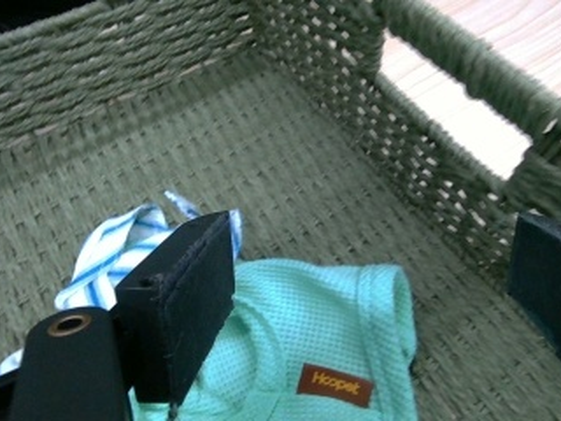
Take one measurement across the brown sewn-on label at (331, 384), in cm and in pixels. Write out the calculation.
Real span ≈ 3.1 cm
Opposite edges: (300, 378), (370, 392)
Span in pixels = √((370 - 300)² + (392 - 378)²) = 71 px
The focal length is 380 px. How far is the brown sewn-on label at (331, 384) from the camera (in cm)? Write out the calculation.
Distance = focal length · real span / span in pixels = 380 · 3.1 / 71 = 16.6 cm
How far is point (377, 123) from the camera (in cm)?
21.4
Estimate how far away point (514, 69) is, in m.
0.123
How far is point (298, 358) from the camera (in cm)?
16.8
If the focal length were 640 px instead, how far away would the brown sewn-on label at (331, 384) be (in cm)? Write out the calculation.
Distance = focal length · real span / span in pixels = 640 · 3.1 / 71 = 27.9 cm
